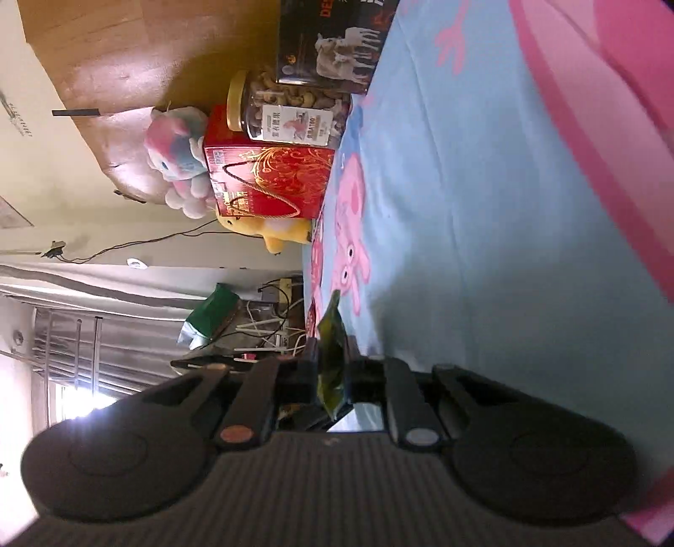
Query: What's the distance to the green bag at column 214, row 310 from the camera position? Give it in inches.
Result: I'd say 38.4 in.
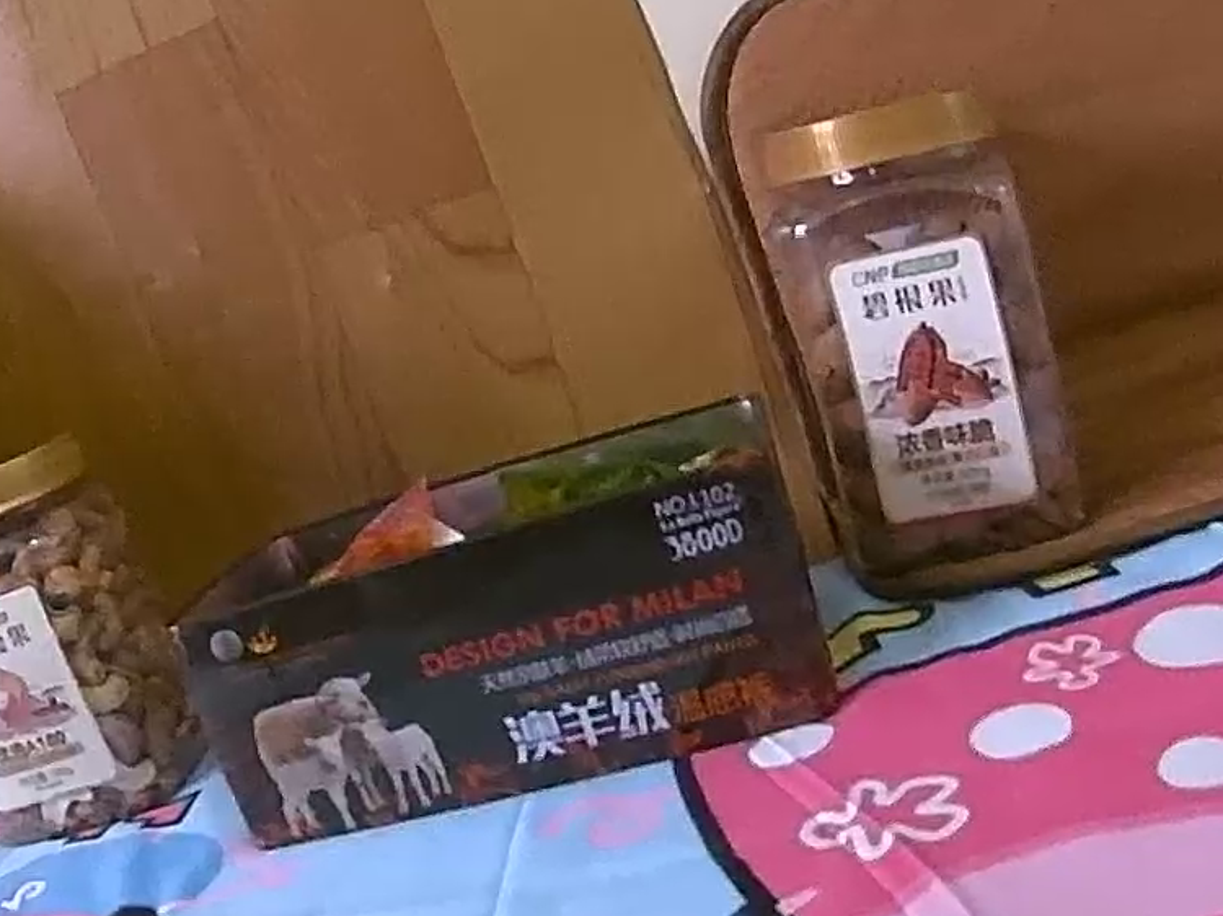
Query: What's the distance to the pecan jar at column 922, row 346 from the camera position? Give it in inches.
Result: I'd say 15.4 in.
